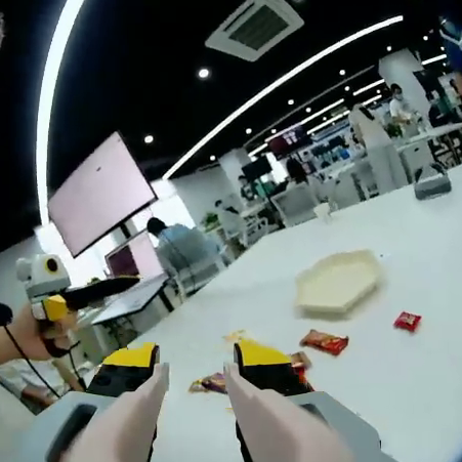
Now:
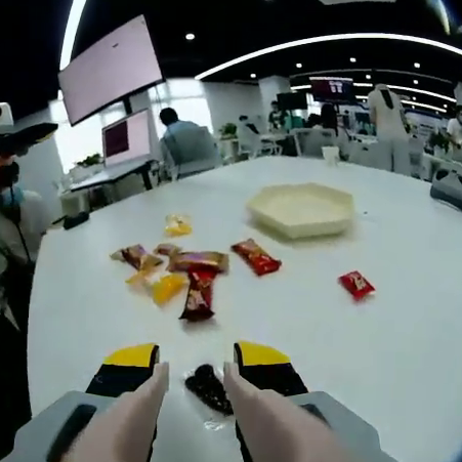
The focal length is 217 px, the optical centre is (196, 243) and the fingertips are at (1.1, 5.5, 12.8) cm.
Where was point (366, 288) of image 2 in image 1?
[415, 320]
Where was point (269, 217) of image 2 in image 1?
[320, 306]
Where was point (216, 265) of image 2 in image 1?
[301, 365]
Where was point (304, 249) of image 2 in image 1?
[357, 315]
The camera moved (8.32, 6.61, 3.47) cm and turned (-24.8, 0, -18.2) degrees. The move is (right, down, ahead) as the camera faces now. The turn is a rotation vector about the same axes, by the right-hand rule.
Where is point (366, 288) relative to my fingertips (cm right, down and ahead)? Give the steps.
In image 1: (415, 320)
Lens distortion: too large to triangulate
Depth by eye ~ 17.7 cm
Right of the camera ~ 18.2 cm
Down from the camera ~ 4.8 cm
From the fingertips = (right, down, depth) - fingertips = (18.2, 4.8, 17.7) - (1.1, 5.5, 12.8) = (17.1, -0.7, 4.9) cm
Between the fingers? no
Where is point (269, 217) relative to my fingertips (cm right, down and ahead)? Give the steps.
In image 1: (320, 306)
Lens distortion: too large to triangulate
Depth by eye ~ 32.3 cm
Right of the camera ~ 11.4 cm
Down from the camera ~ -4.0 cm
From the fingertips = (right, down, depth) - fingertips = (11.4, -4.0, 32.3) - (1.1, 5.5, 12.8) = (10.3, -9.5, 19.5) cm
Between the fingers? no
